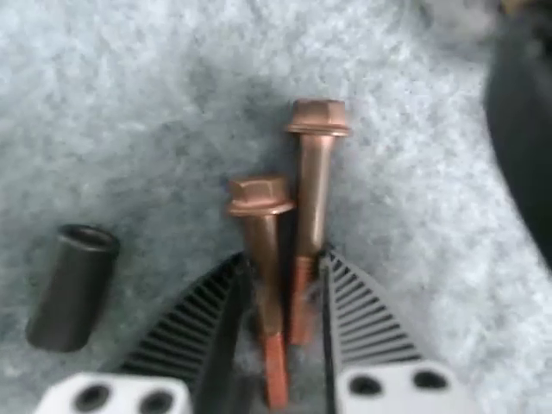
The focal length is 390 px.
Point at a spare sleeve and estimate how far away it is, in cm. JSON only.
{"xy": [73, 285], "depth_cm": 10.8}
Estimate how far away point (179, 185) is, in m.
0.111
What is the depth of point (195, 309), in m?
0.099
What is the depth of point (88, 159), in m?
0.110
